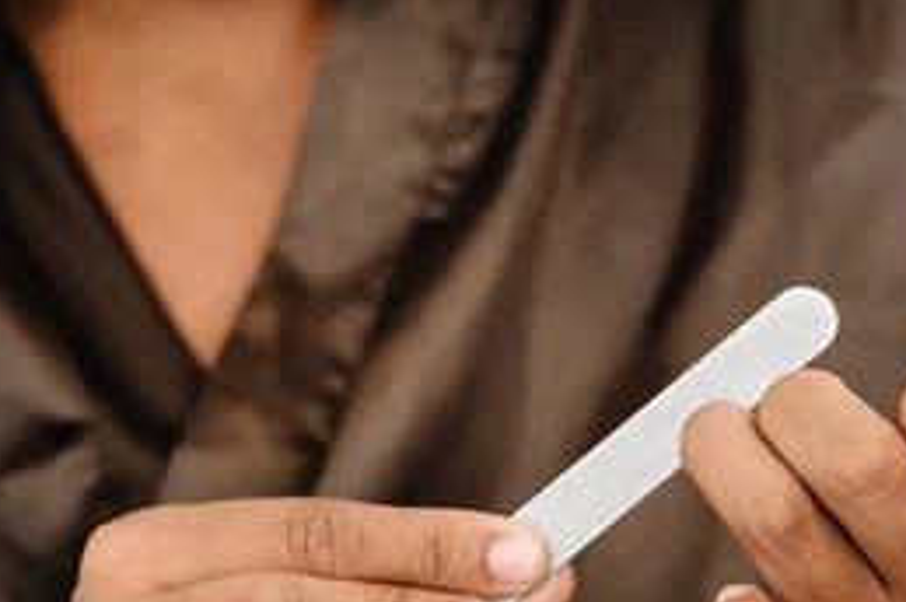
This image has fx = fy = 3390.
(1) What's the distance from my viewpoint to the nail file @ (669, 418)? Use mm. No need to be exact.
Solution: 722
